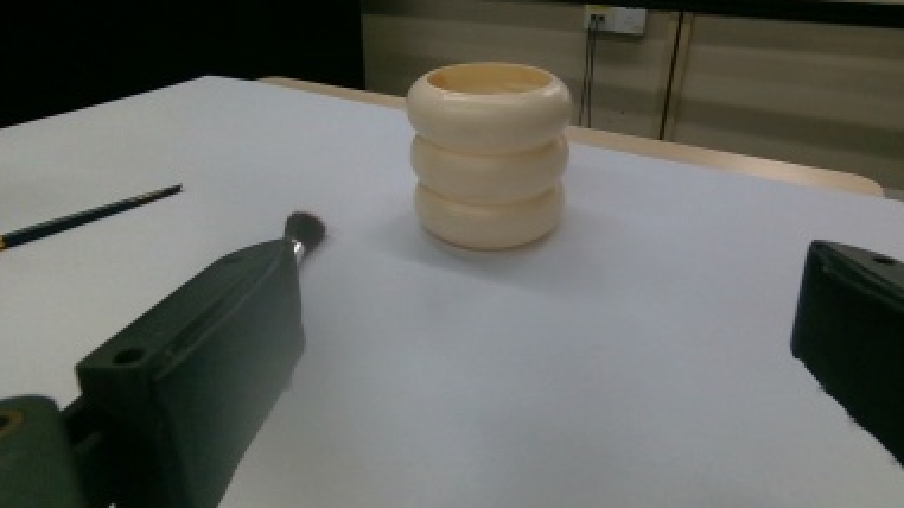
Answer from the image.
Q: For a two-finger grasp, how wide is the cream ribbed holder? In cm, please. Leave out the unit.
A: 9.7
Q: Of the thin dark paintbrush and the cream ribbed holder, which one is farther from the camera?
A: thin dark paintbrush
